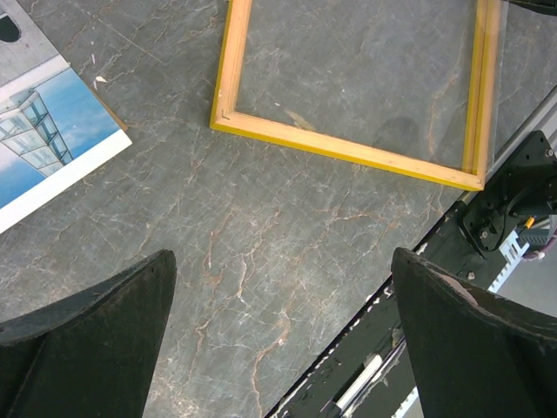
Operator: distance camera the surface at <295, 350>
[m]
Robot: about 0.376 meters
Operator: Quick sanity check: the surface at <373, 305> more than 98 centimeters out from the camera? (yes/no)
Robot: no
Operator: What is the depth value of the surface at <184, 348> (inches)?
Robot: about 13.3 inches
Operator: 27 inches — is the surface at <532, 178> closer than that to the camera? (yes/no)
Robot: yes
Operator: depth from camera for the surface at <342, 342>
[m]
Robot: about 0.396 meters
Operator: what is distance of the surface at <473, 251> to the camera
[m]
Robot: about 0.466 meters
